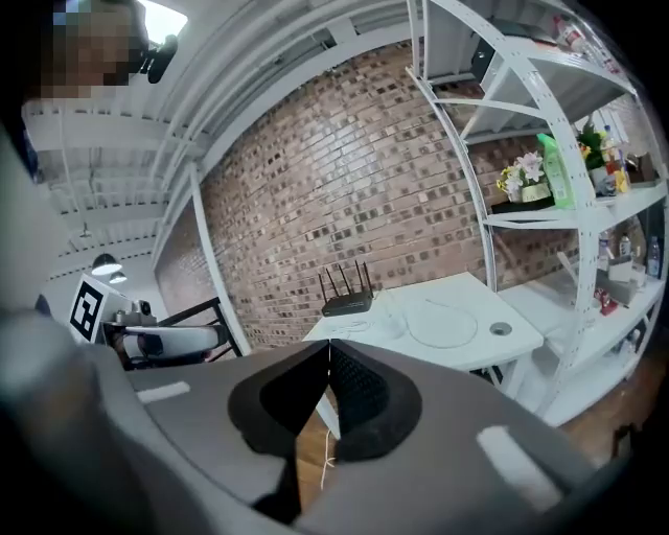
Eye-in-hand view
Q1. Compare the depth of the point at [203, 201] and the point at [439, 143]. Which is farther?
A1. In terms of distance to the camera, between the point at [203, 201] and the point at [439, 143] the larger belongs to the point at [203, 201].

Q2. what is distance of the point at [277, 187] to the camera
A2. The distance between the camera and the point at [277, 187] comes out to 1040 millimetres.

Q3. Checking: how far is the point at [315, 264] from my camera right now?
A3. The distance between the lens and the point at [315, 264] is 1061 millimetres.

Q4. please estimate depth for the point at [304, 243]
A4. The point at [304, 243] sits 1056 millimetres from the camera.

Q5. Give the depth of the point at [392, 253] relative to the camera.
A5. In camera coordinates, the point at [392, 253] has a depth of 849 millimetres.

